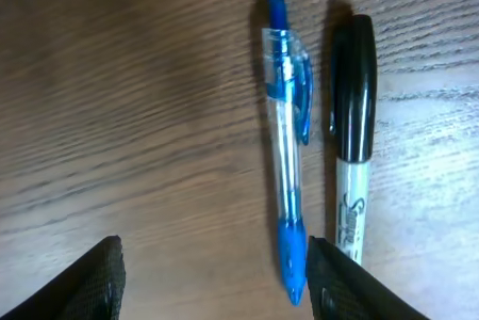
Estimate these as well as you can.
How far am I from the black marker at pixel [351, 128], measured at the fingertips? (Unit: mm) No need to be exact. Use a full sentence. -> Distance from the claw tips to the black marker at pixel [351, 128] is estimated at 63 millimeters.
